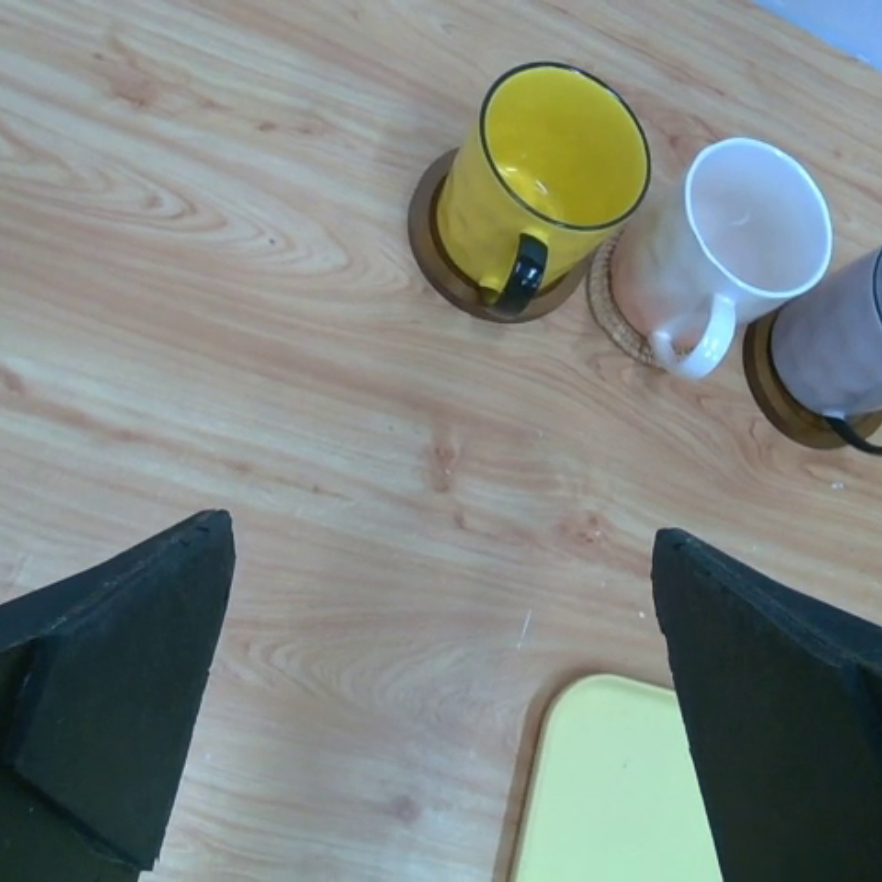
**Question:** What's the depth to the yellow tray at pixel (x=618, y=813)? Report lengths in cm. Return JSON.
**Answer:** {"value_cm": 36.5}

**Question:** hmm, the yellow tray... left of my hand or right? Return JSON.
**Answer:** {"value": "right"}

**Question:** Estimate depth: the yellow mug at pixel (x=548, y=175). Report lengths in cm. Return JSON.
**Answer:** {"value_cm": 40.9}

**Question:** Looking at this frame, how far are the fingertips from the dark coaster at pixel (x=805, y=427)? Report lengths in cm. Return JSON.
**Answer:** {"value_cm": 37.7}

**Question:** Is the yellow mug at pixel (x=548, y=175) right of the gripper or left of it? Return JSON.
**Answer:** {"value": "right"}

